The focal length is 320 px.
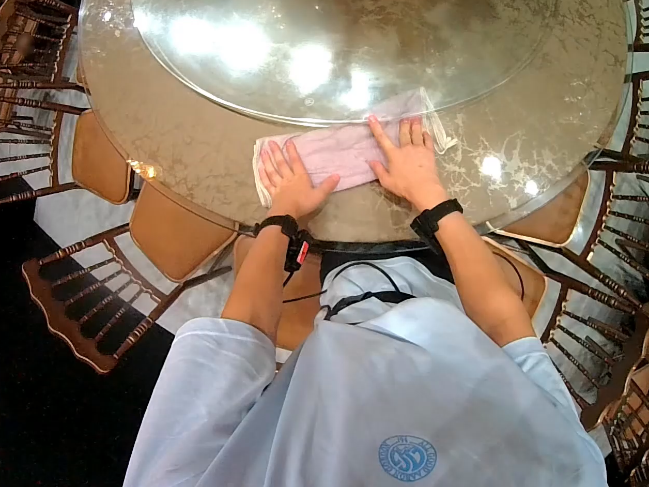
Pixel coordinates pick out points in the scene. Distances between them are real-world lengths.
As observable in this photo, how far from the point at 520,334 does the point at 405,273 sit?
23.5 centimetres

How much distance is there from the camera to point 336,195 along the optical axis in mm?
578

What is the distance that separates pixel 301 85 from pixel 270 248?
334 mm

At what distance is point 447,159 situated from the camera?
0.542 meters

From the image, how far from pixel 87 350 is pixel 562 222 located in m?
1.454

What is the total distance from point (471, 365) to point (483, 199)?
0.363 meters

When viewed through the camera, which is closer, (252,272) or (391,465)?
(391,465)

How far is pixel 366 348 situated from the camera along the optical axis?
0.994 feet

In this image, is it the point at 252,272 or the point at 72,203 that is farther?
the point at 72,203

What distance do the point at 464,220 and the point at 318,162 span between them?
0.274 metres

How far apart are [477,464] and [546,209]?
3.063ft

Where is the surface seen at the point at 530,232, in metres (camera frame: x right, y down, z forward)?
(0.659, -0.027, 0.868)

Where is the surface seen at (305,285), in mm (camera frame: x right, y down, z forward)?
(-57, 129, 970)

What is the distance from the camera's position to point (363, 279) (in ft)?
1.708

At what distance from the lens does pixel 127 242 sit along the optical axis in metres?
1.253

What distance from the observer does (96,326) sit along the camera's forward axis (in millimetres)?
692

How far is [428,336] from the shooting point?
342 mm

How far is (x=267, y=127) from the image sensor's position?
1.817 feet

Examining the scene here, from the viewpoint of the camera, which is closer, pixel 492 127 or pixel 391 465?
pixel 391 465

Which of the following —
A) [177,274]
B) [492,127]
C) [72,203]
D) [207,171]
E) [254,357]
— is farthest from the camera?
[72,203]

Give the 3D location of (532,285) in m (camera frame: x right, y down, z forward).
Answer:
(0.686, 0.147, 0.884)

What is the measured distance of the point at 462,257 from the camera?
37.5cm

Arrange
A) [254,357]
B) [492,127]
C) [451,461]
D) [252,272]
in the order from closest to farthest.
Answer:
[451,461] → [254,357] → [252,272] → [492,127]
